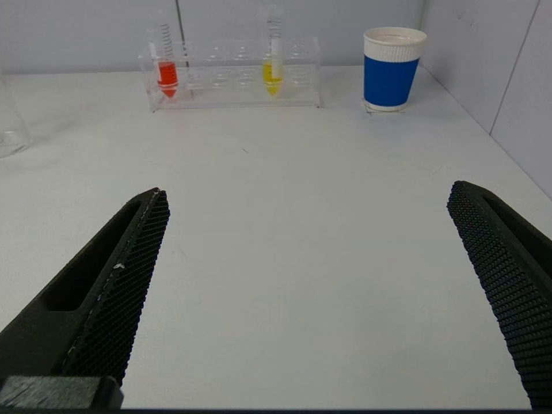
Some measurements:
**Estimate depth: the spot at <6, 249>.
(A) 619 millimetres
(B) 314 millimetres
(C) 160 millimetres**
B

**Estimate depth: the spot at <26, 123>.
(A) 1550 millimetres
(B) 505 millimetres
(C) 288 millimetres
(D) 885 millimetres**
B

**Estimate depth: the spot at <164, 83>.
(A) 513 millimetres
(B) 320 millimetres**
A

